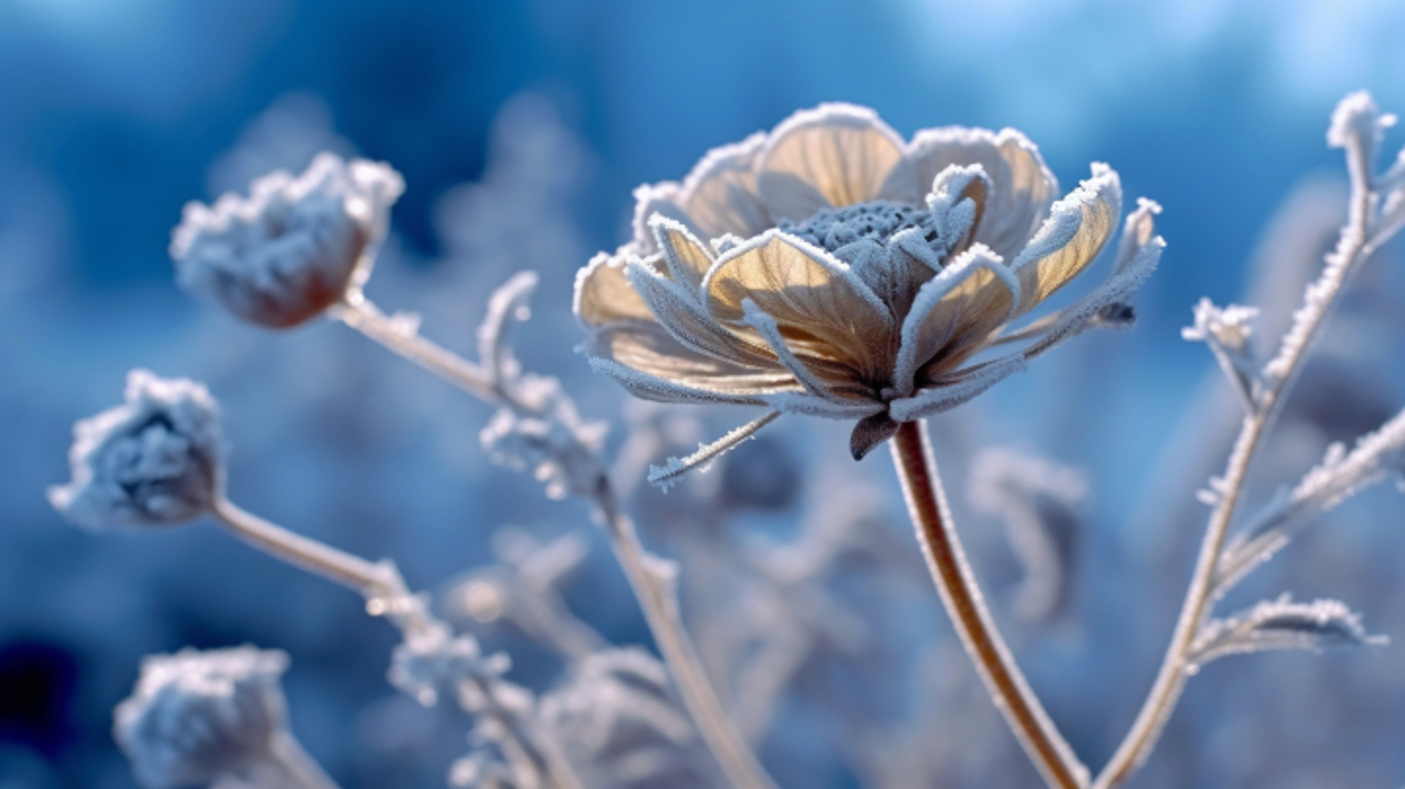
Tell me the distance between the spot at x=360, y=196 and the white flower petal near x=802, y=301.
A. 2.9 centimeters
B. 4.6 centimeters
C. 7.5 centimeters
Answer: C. 7.5 centimeters
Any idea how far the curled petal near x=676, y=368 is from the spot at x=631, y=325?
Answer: 0.6 centimeters.
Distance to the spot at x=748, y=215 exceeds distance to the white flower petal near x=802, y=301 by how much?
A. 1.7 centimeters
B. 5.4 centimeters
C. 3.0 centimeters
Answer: C. 3.0 centimeters
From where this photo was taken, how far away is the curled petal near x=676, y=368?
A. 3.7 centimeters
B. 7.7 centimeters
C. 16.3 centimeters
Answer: C. 16.3 centimeters
